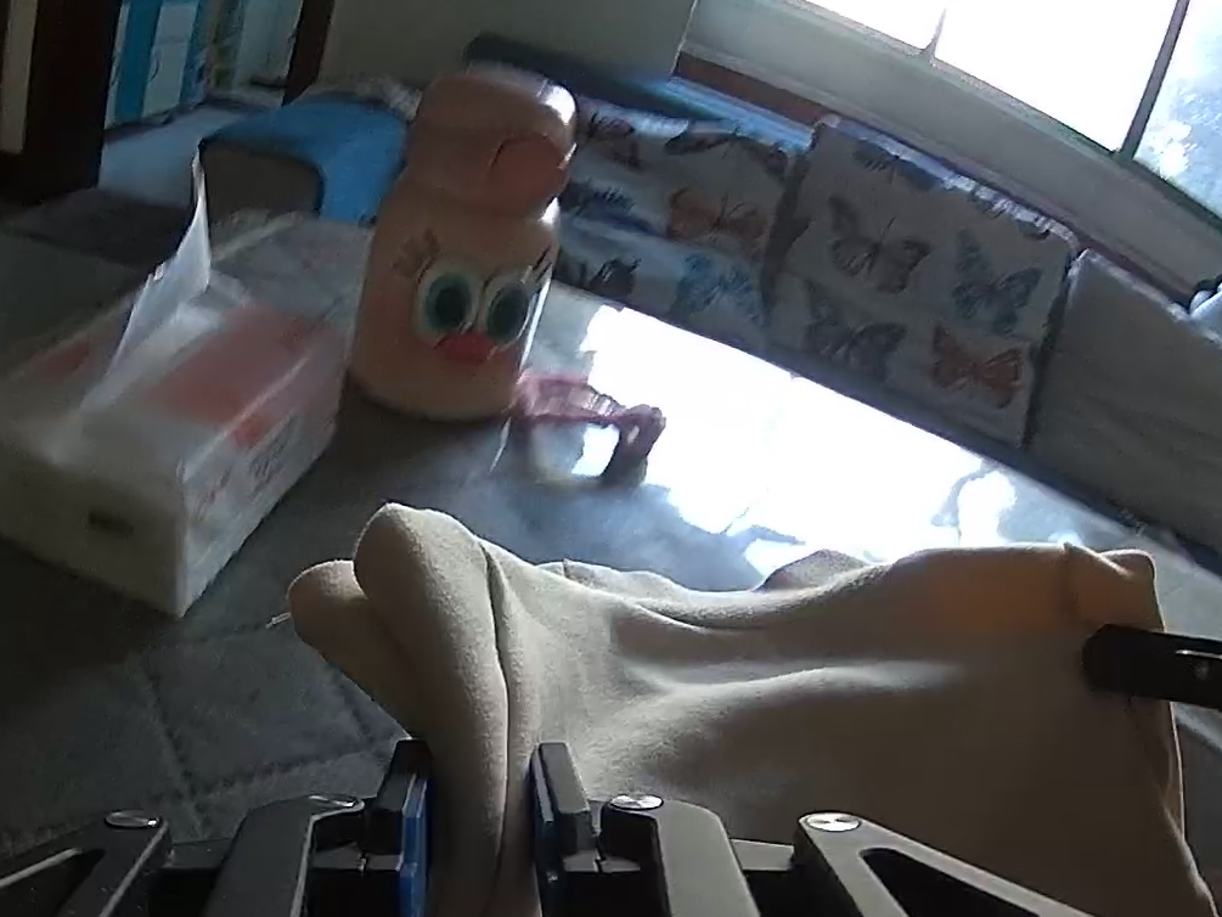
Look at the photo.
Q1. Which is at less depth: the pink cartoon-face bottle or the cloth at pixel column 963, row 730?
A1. The cloth.

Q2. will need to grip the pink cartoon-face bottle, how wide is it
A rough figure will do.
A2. 3 in.

